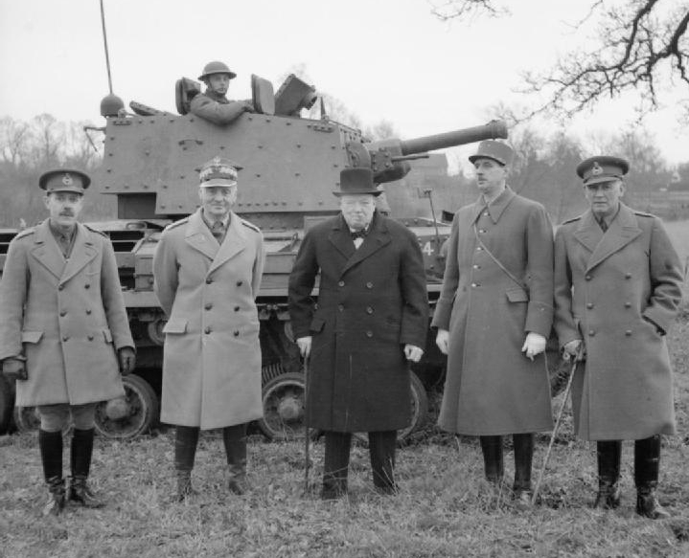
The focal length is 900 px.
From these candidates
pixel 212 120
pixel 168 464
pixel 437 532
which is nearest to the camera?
pixel 437 532

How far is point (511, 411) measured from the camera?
4871 millimetres

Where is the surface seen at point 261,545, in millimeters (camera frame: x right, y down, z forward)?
(-405, 1295, 4383)

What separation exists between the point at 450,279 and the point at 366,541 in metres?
1.63

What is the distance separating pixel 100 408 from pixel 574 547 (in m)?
4.21

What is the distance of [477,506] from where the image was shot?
482cm

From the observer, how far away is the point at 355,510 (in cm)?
481

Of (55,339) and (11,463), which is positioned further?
(11,463)

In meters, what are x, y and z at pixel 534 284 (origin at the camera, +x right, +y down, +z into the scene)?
(1.02, 0.03, 4.82)

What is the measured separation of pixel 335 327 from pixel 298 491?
1.04m

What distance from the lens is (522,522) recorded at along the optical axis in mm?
4539

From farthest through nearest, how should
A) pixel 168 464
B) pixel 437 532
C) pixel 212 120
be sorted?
pixel 212 120 → pixel 168 464 → pixel 437 532

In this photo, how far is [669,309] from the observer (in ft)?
15.1

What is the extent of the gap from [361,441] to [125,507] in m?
2.39

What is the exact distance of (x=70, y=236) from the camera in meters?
5.17

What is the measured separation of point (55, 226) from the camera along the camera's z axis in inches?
202

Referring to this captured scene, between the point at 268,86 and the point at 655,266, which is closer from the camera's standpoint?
the point at 655,266

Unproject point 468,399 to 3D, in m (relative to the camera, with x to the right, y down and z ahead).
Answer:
(0.68, 0.67, 4.97)

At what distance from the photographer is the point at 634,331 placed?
181 inches

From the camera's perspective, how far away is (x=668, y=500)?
16.6 ft

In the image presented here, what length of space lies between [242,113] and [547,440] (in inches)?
146

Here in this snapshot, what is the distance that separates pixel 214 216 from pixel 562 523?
2.55 meters
